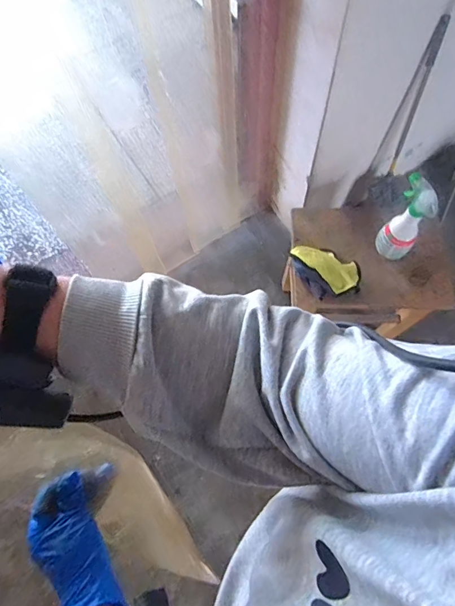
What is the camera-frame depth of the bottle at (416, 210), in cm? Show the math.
Opposite edges: (429, 182), (387, 259)
Physical size parallel to the image plane ≈ 18.8 cm
Apparent size = sqrt((429 - 387)^2 + (259 - 182)^2) = 88 px
Focal length ≈ 410 px
Depth = focal length * physical size / apparent size = 410 * 18.8 / 88 = 87.6 cm
